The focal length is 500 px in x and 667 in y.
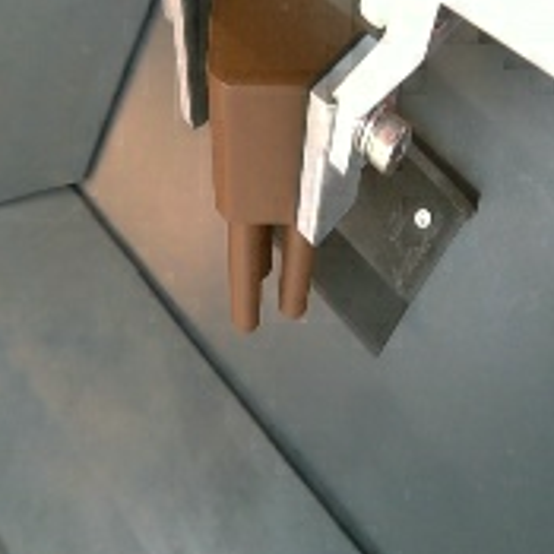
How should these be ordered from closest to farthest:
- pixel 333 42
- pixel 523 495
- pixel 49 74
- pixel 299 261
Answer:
pixel 333 42
pixel 299 261
pixel 523 495
pixel 49 74

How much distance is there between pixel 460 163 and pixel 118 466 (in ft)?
1.066

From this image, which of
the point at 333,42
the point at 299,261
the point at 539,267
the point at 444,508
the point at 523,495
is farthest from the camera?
the point at 444,508

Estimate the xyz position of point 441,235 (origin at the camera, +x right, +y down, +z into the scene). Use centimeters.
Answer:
(11.6, -2.2, 35.7)

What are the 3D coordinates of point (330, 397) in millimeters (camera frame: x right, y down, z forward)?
(44, 75, 418)

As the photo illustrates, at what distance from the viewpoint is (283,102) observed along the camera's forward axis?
11.2 centimetres

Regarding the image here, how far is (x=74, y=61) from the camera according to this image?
1.390ft

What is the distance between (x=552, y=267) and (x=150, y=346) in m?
0.322

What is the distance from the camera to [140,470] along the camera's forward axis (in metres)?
0.416

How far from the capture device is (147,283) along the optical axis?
18.65 inches

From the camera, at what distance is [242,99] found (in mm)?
111

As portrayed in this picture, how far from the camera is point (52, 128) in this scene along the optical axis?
0.447 meters

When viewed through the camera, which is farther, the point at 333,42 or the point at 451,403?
the point at 451,403

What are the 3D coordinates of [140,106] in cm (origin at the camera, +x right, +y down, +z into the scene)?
(-12.6, -11.9, 44.6)

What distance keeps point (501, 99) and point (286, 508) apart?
0.287 metres

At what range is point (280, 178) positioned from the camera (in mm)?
126

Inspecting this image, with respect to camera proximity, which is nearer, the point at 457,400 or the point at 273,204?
the point at 273,204

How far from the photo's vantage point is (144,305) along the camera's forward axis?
45.8 centimetres

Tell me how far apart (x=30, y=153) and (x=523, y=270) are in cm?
42.6

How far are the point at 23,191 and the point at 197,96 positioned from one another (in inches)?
15.59

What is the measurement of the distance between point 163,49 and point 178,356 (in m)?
0.208

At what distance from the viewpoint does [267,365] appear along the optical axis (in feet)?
1.435

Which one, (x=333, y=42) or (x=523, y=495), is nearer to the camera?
(x=333, y=42)
